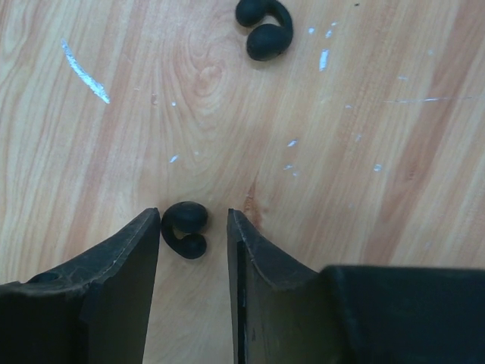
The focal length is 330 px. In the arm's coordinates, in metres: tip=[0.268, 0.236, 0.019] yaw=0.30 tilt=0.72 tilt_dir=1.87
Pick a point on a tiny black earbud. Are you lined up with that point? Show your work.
Tiny black earbud: pixel (186, 214)
Going straight down, the gripper lands at: (189, 219)
Gap right in the picture ≈ -0.001 m
Gap up in the picture ≈ 0.003 m
Picture right, in the arm's axes = (cos(yaw), sin(yaw)) = (cos(0.30), sin(0.30)) = (0.955, 0.296)
Picture up, in the arm's axes = (-sin(yaw), cos(yaw)) = (-0.296, 0.955)
Move = gap right * picture right + gap up * picture up = -0.001 * (0.955, 0.296) + 0.003 * (-0.296, 0.955) = (-0.002, 0.003) m
Target = tip + move = (0.268, 0.236) + (-0.002, 0.003) = (0.266, 0.239) m
Distance to move = sqrt((-0.002)^2 + 0.003^2) = 0.004 m
Lined up (within 0.02 m)? 0.004 < 0.02, so yes
